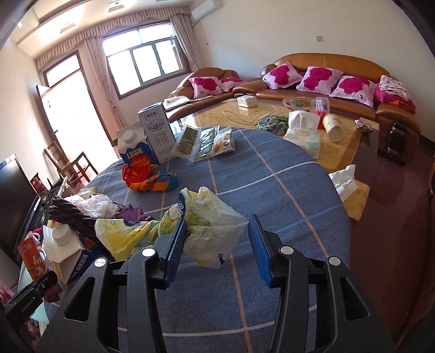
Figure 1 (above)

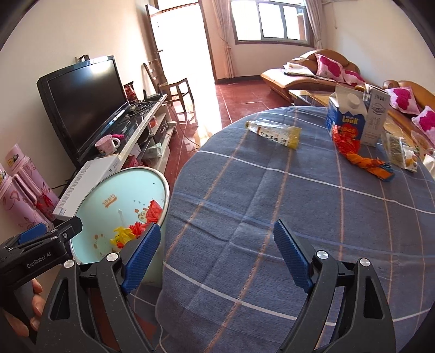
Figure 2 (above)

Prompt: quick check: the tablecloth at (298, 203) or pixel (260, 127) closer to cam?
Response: the tablecloth at (298, 203)

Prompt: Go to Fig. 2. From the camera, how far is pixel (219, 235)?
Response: 17.6 cm

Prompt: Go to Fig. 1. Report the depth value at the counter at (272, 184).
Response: 22.6 cm

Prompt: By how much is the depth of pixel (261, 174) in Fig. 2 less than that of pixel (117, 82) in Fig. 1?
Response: 245.2 cm

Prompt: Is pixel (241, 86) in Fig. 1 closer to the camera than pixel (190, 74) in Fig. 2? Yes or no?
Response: yes

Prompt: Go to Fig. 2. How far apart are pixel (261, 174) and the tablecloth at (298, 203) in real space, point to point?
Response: 7.1 cm

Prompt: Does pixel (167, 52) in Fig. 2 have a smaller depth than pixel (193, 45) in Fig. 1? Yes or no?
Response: yes

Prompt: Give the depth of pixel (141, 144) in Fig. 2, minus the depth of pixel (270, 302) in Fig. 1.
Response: 96.6 cm

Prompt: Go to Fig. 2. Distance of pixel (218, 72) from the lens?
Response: 299.2 cm

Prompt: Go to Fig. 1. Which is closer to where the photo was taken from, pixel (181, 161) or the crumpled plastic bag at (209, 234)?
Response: the crumpled plastic bag at (209, 234)

